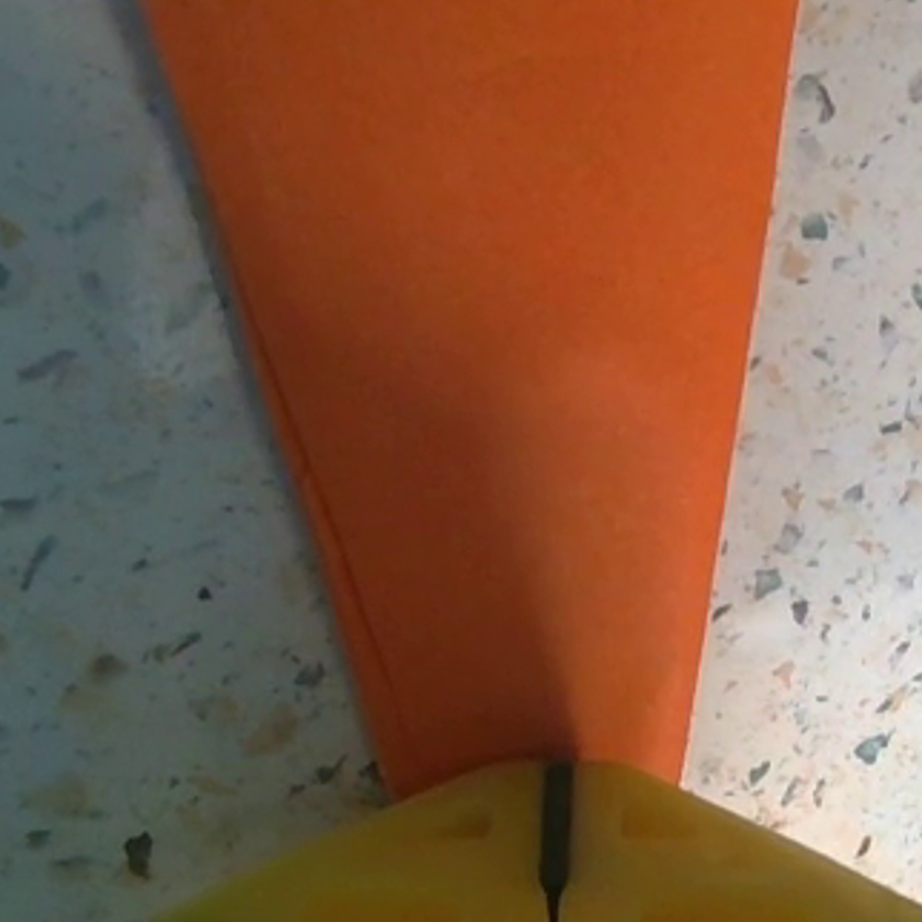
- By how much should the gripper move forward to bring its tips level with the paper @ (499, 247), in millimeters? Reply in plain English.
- Still 6 mm.
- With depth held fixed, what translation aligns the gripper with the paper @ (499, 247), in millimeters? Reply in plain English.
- Shift 4 mm left and 48 mm up.
